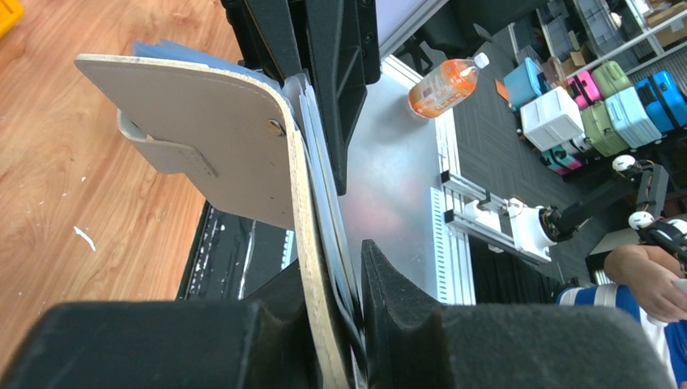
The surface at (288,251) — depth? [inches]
21.0

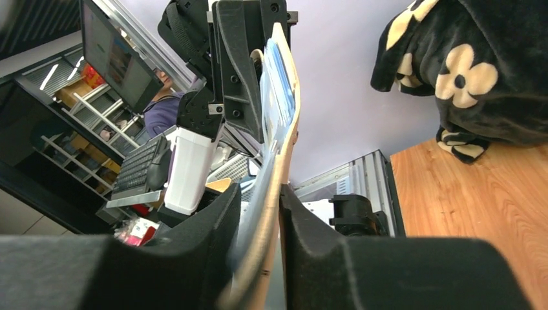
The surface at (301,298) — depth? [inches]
2.4

